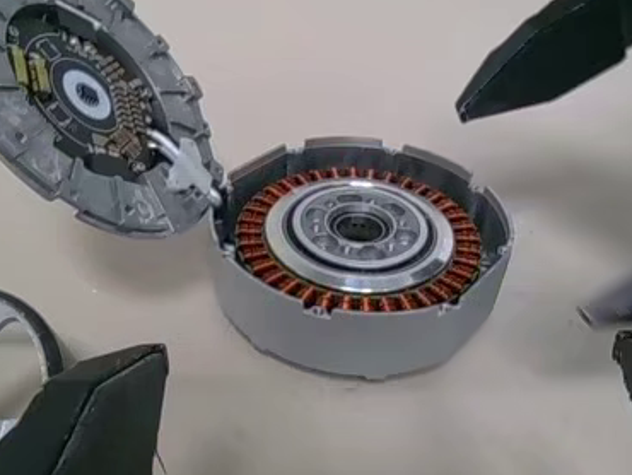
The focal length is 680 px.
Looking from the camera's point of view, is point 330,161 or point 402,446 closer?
point 402,446

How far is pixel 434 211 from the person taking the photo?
197mm

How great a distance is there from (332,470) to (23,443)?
9.6cm

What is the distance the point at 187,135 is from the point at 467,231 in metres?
0.083

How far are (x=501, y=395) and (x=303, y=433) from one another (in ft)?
0.181

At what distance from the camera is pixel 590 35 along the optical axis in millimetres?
187

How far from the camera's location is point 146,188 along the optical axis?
0.173 m

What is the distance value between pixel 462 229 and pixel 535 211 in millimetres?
61

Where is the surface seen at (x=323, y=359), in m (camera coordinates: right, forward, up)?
(0.002, 0.169, -0.031)

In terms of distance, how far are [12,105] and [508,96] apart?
0.131 meters

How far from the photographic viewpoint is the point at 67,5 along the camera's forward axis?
0.169m

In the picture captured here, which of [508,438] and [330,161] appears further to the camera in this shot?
[330,161]

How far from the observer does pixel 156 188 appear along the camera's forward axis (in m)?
0.175

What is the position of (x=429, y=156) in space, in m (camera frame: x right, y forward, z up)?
(0.035, 0.213, 0.025)

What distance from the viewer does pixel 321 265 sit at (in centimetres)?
17.4

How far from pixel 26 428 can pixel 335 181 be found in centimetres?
14.2

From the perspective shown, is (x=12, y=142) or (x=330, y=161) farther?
(x=330, y=161)

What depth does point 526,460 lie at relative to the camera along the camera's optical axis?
0.529 feet

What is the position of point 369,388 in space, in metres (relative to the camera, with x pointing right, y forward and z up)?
(0.014, 0.173, -0.039)

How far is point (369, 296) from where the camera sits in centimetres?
16.9

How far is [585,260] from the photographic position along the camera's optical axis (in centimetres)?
22.4
